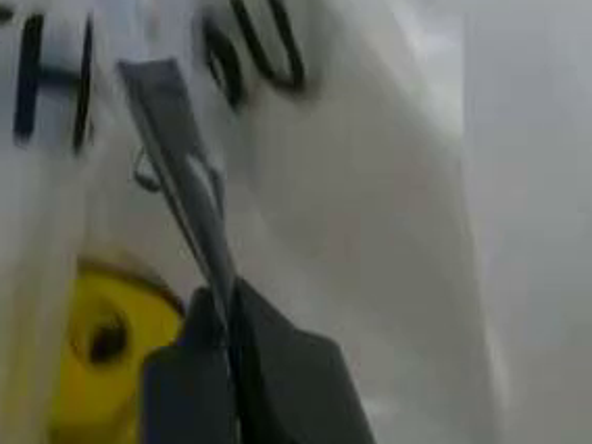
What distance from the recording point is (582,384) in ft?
1.051

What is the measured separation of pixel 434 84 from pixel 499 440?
12.1 centimetres

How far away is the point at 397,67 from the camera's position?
0.304 m

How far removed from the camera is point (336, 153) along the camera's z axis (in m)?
0.299

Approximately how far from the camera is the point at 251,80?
11.76 inches

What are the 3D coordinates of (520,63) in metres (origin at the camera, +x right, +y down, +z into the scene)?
(0.091, -0.049, 0.316)

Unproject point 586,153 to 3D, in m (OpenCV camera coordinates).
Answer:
(0.118, -0.020, 0.317)

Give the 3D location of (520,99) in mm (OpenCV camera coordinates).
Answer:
(91, -38, 317)

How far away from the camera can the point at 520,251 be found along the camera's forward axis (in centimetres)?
31.8

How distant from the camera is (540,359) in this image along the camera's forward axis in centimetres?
32.0

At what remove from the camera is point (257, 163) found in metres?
0.298

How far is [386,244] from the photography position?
1.002 feet

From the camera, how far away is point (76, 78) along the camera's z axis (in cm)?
26.2
